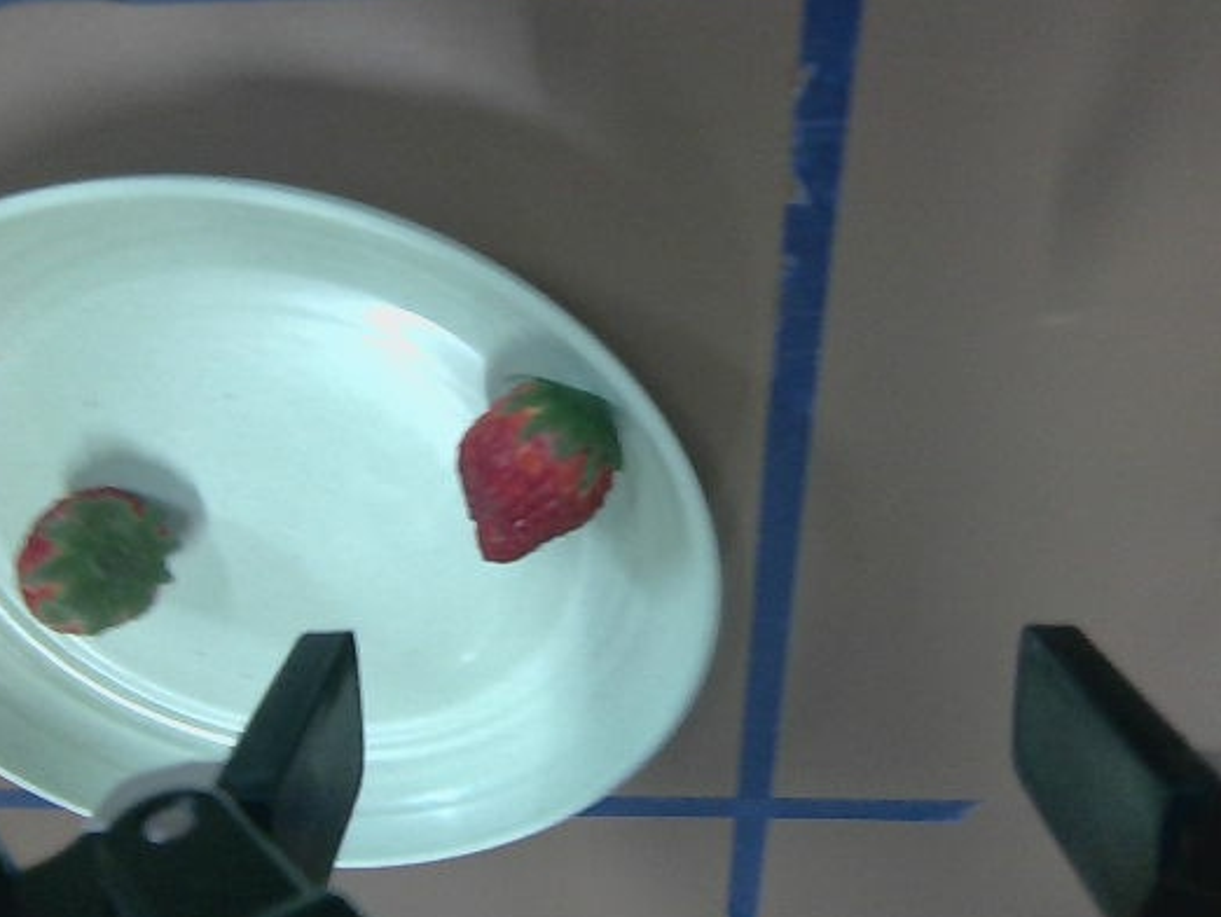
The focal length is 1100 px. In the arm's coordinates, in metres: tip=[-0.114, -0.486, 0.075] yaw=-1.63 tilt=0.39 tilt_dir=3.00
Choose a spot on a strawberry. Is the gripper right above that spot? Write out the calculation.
Strawberry: pixel (536, 462)
Where the gripper would land: (681, 438)
Gap right in the picture ≈ -0.028 m
Gap up in the picture ≈ -0.008 m
Picture right, in the arm's axes = (cos(yaw), sin(yaw)) = (cos(-1.63), sin(-1.63)) = (-0.059, -0.998)
Picture up, in the arm's axes = (-sin(yaw), cos(yaw)) = (0.998, -0.059)
Move = gap right × picture right + gap up × picture up = -0.028 × (-0.059, -0.998) + (-0.008) × (0.998, -0.059) = (-0.006, 0.028) m
Goal = tip + move = (-0.114, -0.486) + (-0.006, 0.028) = (-0.120, -0.458) m
Distance to move = √((-0.006)² + 0.028²) = 0.029 m
Lined up (within 0.02 m)? 0.029 ≥ 0.02, so no
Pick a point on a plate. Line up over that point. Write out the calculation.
Plate: pixel (272, 356)
Where the gripper would land: (681, 438)
Gap right in the picture ≈ -0.082 m
Gap up in the picture ≈ 0.005 m
Picture right, in the arm's axes = (cos(yaw), sin(yaw)) = (cos(-1.63), sin(-1.63)) = (-0.059, -0.998)
Picture up, in the arm's axes = (-sin(yaw), cos(yaw)) = (0.998, -0.059)
Move = gap right × picture right + gap up × picture up = -0.082 × (-0.059, -0.998) + 0.005 × (0.998, -0.059) = (0.010, 0.082) m
Goal = tip + move = (-0.114, -0.486) + (0.010, 0.082) = (-0.104, -0.404) m
Distance to move = √(0.010² + 0.082²) = 0.083 m
Lined up before the move (within 0.02 m)? 0.083 ≥ 0.02, so no
